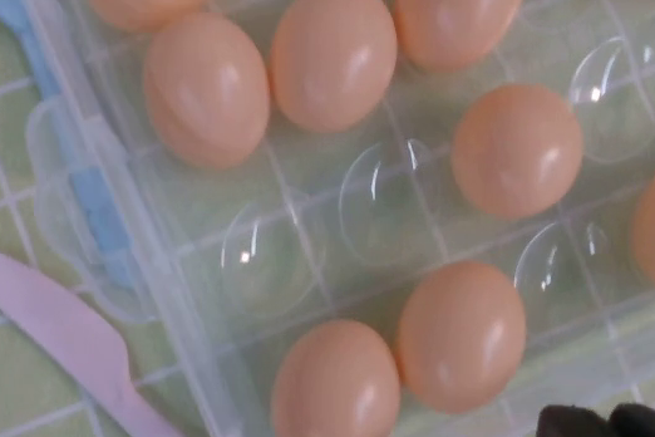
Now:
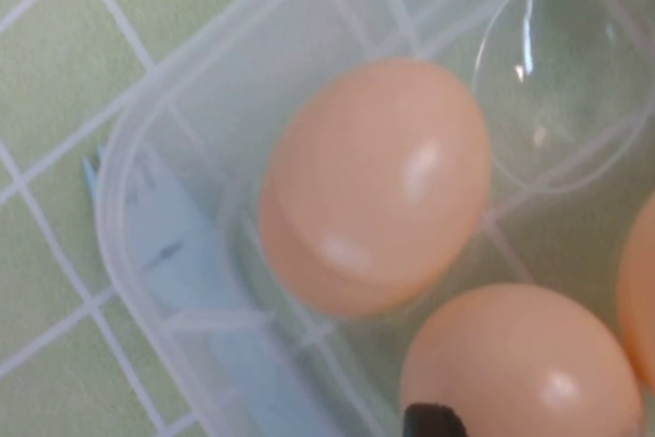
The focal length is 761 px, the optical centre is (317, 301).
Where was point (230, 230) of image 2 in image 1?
out of view
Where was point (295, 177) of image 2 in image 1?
out of view
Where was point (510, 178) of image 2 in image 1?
out of view
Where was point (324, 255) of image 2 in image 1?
out of view
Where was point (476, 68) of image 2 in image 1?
out of view
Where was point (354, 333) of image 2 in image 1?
[121, 62]
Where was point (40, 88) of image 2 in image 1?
out of view
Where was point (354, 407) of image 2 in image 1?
[110, 109]
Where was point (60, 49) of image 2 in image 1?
out of view
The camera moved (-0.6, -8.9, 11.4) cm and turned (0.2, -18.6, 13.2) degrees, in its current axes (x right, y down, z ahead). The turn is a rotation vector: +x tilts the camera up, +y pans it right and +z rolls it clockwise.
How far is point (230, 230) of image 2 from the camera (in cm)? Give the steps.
In image 1: out of view, so can't triangulate
Estimated depth ≈ 19.8 cm
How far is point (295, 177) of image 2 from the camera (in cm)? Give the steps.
In image 1: out of view, so can't triangulate
Estimated depth ≈ 15.2 cm
